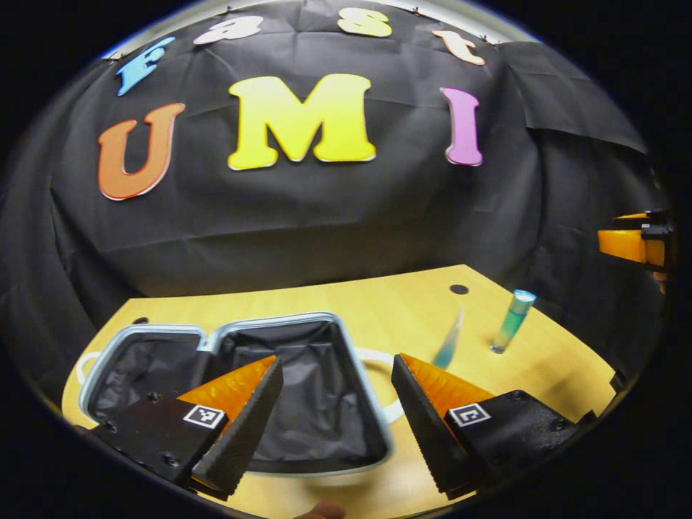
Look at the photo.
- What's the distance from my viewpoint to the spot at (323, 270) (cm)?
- 58.7 centimetres
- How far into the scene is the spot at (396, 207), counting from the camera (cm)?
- 55.4 centimetres
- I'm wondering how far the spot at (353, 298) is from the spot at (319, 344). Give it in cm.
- 19.0 centimetres
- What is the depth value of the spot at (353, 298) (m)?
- 0.533 metres
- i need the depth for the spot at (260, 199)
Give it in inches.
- 18.9 inches
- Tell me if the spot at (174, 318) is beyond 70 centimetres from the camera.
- no
